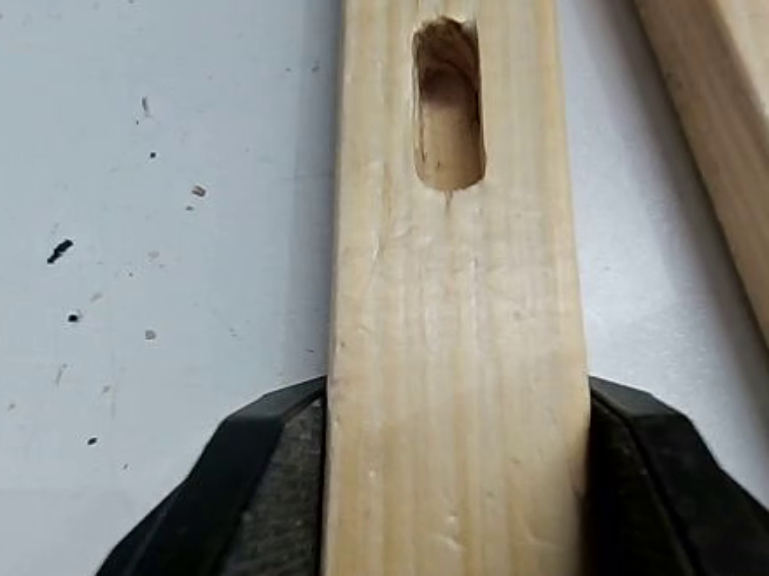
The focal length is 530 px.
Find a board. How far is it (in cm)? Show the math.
Pixel: (458, 391)
Edges: (333, 320), (580, 320)
Apparent size = 580 - 333 = 247 px
True size ≈ 3.9 cm
Depth = focal length × true size / apparent size = 530 × 3.9 / 247 = 8.4 cm
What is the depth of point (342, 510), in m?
0.076
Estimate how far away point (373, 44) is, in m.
0.098
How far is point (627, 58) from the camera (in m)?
0.127
